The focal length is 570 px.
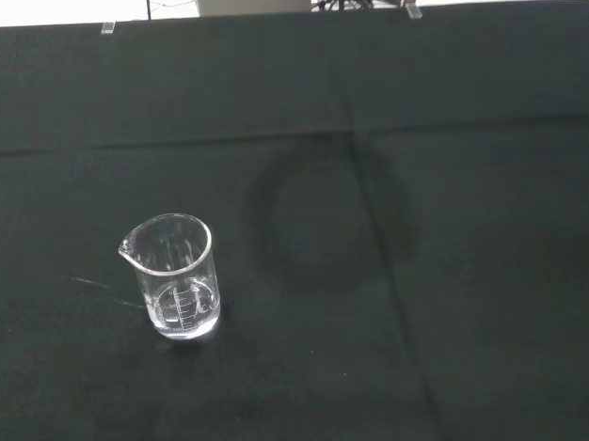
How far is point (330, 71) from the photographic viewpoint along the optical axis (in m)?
0.83

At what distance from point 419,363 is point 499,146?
1.094 feet

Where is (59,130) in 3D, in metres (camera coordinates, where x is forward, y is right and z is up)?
(0.738, -0.298, 0.115)

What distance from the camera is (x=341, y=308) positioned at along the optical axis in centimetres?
53.9

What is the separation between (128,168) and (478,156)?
41.8cm

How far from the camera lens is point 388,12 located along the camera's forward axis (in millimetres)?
958

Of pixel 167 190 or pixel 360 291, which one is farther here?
pixel 167 190

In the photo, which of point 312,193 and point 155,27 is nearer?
point 312,193

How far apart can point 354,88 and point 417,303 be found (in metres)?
0.37

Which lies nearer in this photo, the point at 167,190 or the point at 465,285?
the point at 465,285

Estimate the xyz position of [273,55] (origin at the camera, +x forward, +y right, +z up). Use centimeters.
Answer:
(86.5, -3.2, 24.7)

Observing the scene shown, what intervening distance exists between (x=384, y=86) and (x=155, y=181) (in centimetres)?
34.8

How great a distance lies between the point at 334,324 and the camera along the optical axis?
0.53 metres

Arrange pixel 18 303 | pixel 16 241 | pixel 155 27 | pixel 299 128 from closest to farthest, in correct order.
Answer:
pixel 18 303
pixel 16 241
pixel 299 128
pixel 155 27

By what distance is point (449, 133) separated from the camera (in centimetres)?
72.8

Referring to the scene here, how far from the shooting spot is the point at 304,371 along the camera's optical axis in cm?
49.3

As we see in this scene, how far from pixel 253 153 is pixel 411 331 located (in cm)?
30.1

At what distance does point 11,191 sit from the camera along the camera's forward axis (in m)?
0.66

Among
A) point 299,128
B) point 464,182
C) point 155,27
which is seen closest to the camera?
point 464,182

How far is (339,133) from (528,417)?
400mm

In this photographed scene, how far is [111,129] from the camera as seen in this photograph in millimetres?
739

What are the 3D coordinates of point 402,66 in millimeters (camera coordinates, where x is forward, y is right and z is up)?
(841, 157, 225)

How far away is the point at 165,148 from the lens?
2.335ft
